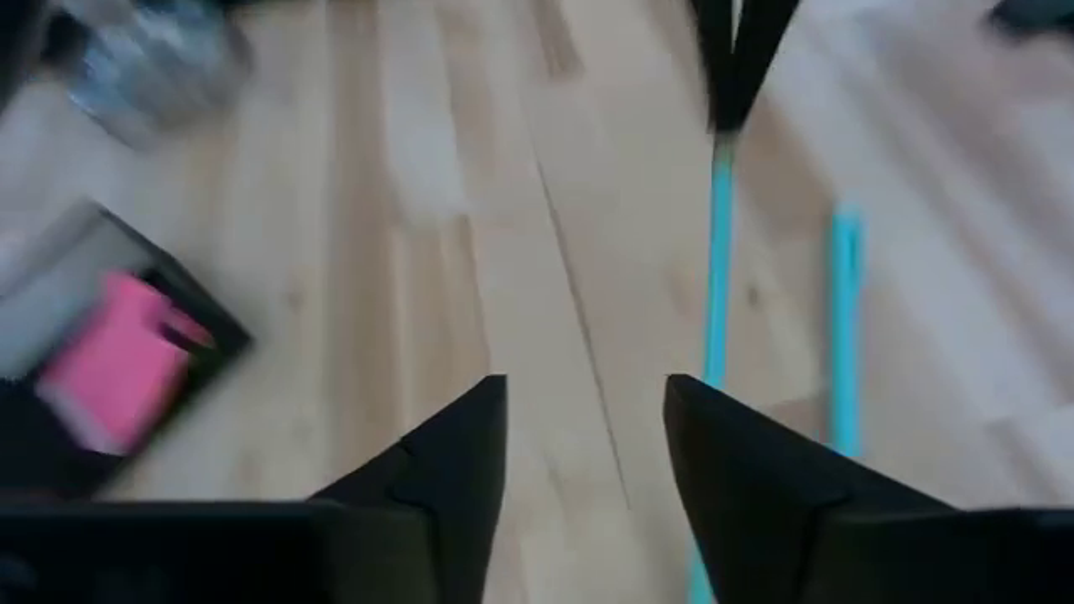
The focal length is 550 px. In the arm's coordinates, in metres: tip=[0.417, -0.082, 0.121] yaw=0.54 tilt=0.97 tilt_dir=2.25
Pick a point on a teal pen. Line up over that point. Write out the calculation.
Teal pen: pixel (848, 254)
Spot straight below the gripper: (629, 532)
Gap right in the image ≈ 0.106 m
Gap up in the image ≈ 0.108 m
Image right, in the arm's axes = (cos(yaw), sin(yaw)) = (cos(0.54), sin(0.54)) = (0.858, 0.514)
Image up, in the arm's axes = (-sin(yaw), cos(yaw)) = (-0.514, 0.858)
Move = gap right * image right + gap up * image up = 0.106 * (0.858, 0.514) + 0.108 * (-0.514, 0.858) = (0.035, 0.147) m
Goal = tip + move = (0.417, -0.082) + (0.035, 0.147) = (0.452, 0.065) m
Length of the move = sqrt(0.035^2 + 0.147^2) = 0.151 m
Lined up before moving (within 0.02 m)? 0.151 >= 0.02, so no
